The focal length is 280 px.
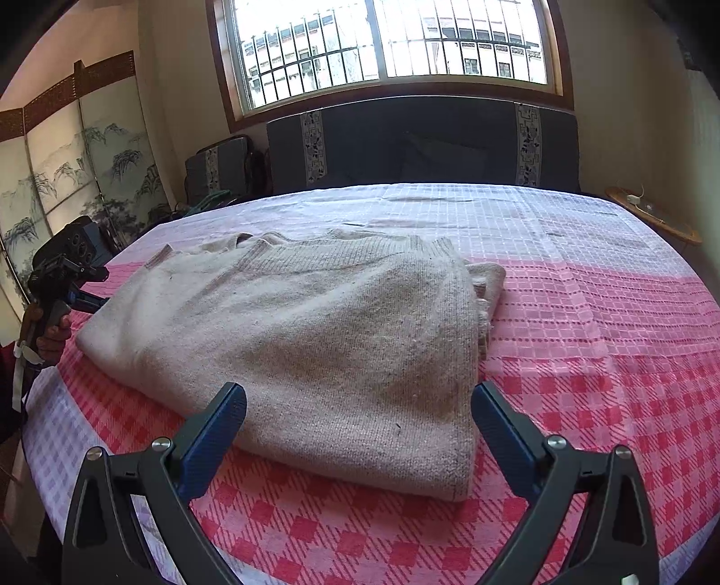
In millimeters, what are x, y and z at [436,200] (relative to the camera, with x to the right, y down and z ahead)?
(129, -179, 429)

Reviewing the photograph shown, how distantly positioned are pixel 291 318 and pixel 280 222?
1.023 ft

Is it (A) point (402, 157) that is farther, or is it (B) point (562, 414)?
(A) point (402, 157)

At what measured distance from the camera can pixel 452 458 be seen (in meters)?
0.104

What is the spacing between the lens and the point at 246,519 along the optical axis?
0.347 ft

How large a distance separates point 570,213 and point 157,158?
245.6 cm

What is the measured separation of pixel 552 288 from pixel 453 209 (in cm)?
22.0

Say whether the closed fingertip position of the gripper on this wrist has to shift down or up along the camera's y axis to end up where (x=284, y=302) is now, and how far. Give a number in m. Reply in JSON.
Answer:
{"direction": "up", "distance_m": 0.040}

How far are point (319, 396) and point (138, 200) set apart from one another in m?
2.293

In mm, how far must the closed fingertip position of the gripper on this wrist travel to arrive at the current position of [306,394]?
39

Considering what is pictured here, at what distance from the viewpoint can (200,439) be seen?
70 millimetres

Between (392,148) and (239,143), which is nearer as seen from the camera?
(392,148)

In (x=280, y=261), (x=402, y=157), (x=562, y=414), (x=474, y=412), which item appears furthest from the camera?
(x=402, y=157)

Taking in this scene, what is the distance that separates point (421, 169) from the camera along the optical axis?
3.494 ft

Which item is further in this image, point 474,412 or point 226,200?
point 226,200

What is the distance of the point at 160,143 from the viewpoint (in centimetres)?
146.6

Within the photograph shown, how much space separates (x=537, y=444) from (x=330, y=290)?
0.593ft

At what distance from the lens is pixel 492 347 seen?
0.176m

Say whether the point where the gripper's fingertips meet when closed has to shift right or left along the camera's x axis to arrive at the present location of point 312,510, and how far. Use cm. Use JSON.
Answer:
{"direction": "left", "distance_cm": 2.4}

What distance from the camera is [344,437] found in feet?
0.412

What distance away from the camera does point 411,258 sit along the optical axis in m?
0.212

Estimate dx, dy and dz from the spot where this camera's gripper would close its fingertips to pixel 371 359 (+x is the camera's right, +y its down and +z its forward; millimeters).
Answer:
(6, -6, 28)

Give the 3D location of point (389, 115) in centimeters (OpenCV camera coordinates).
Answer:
(14.1, -88.0, 105.1)

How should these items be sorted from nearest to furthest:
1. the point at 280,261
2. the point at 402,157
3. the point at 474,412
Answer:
the point at 474,412, the point at 280,261, the point at 402,157

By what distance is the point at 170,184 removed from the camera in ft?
5.516

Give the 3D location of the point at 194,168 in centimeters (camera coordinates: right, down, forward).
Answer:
(-112.2, -94.6, 147.3)

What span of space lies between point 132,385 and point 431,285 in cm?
27.0
